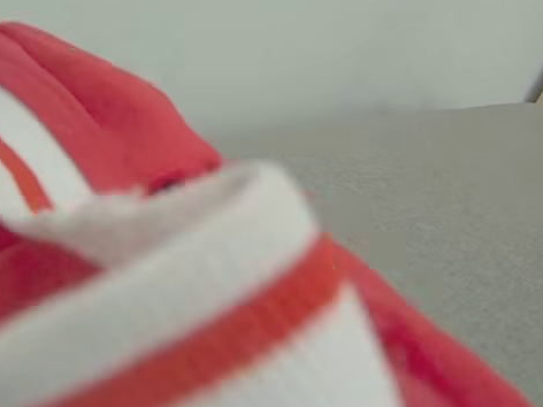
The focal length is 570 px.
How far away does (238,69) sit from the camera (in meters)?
0.58

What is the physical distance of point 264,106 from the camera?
24.98 inches

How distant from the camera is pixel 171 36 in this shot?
515 millimetres

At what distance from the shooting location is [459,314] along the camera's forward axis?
25.4 cm

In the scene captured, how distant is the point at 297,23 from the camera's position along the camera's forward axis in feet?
1.96
